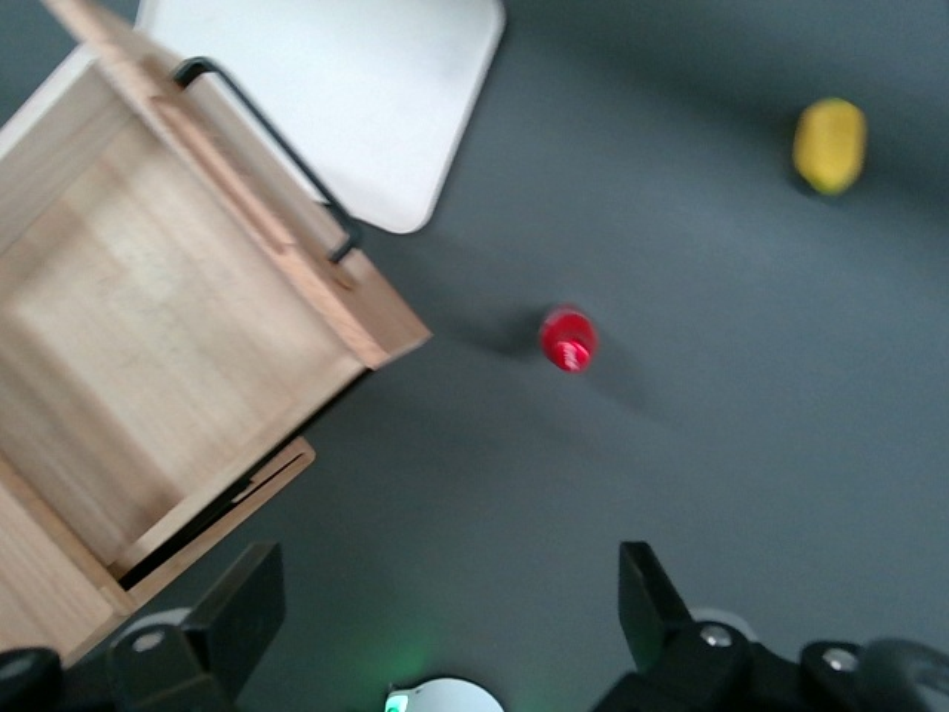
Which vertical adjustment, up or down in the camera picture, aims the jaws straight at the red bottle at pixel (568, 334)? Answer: Go up to aim at the red bottle at pixel (568, 334).
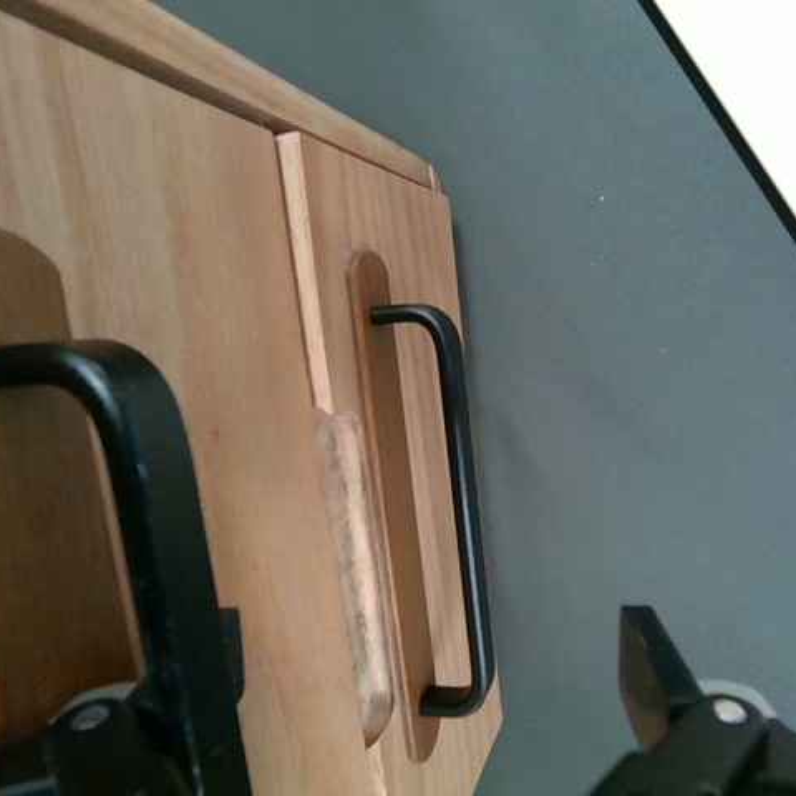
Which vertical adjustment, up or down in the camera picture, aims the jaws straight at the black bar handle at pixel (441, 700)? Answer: Go down to aim at the black bar handle at pixel (441, 700).
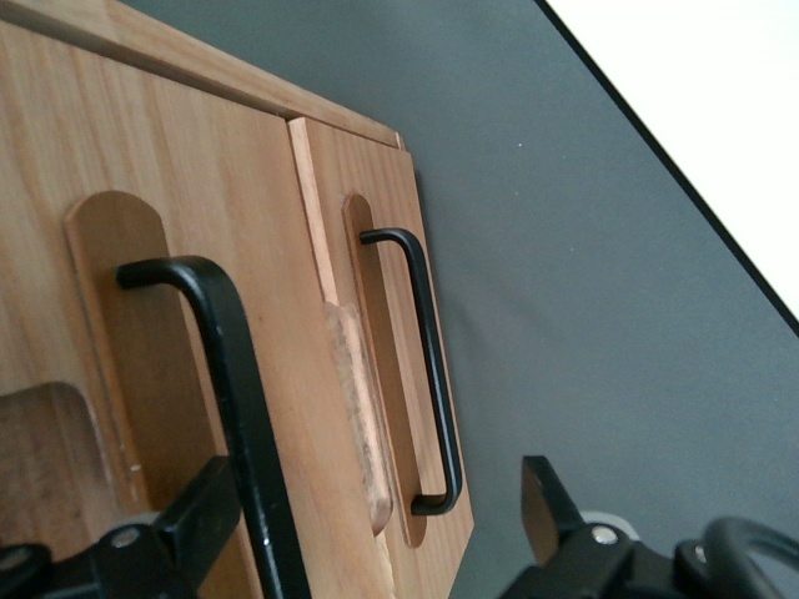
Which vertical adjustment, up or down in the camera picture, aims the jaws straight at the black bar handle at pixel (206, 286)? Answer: Go up to aim at the black bar handle at pixel (206, 286).
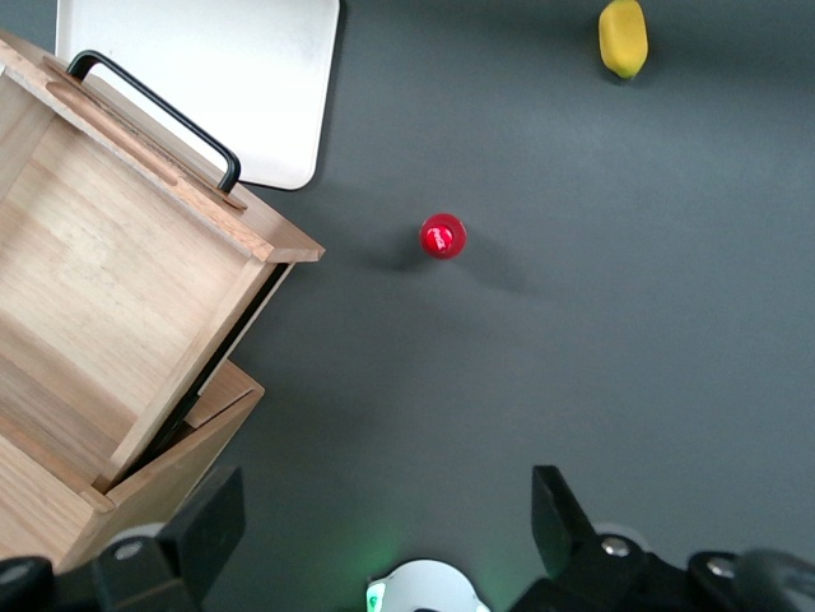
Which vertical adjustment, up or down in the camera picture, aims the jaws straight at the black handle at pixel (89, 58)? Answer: Go up to aim at the black handle at pixel (89, 58).
